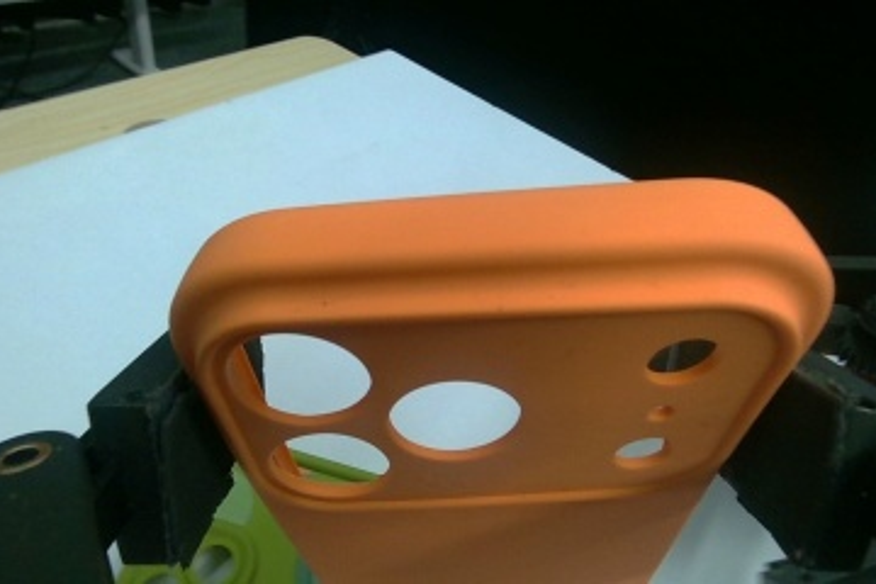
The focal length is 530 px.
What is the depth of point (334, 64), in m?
0.516
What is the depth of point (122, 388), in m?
0.067
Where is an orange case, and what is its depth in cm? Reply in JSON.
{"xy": [524, 290], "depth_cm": 5.5}
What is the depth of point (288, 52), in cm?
51.6
